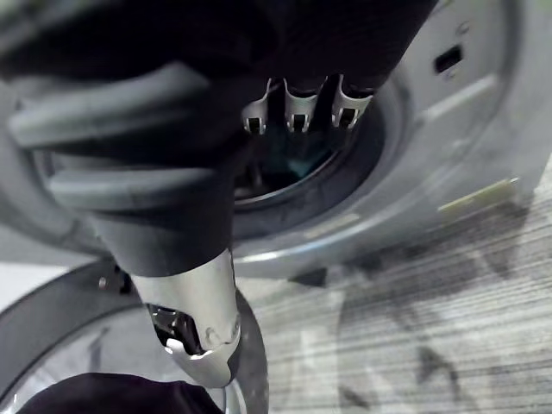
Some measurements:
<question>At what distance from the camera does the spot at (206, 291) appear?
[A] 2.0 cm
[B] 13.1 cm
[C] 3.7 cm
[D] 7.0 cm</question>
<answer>[D]</answer>
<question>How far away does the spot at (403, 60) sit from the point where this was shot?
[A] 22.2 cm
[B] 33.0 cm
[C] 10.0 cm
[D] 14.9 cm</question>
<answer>[D]</answer>
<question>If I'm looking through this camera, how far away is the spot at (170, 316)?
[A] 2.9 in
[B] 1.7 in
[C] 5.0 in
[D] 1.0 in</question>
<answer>[A]</answer>
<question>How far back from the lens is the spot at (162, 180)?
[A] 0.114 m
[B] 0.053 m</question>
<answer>[B]</answer>
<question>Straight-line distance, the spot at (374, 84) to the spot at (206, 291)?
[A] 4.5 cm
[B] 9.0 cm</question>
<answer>[B]</answer>
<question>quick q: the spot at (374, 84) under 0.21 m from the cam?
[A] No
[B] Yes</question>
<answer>[B]</answer>
